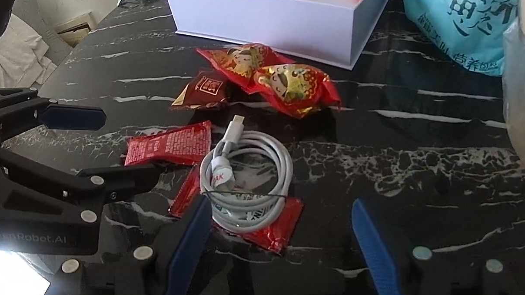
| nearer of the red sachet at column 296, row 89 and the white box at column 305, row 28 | The red sachet. |
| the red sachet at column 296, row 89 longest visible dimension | 5.5 cm. |
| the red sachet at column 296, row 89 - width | 3.7 cm. |
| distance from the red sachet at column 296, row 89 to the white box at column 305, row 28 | 7.5 cm. |
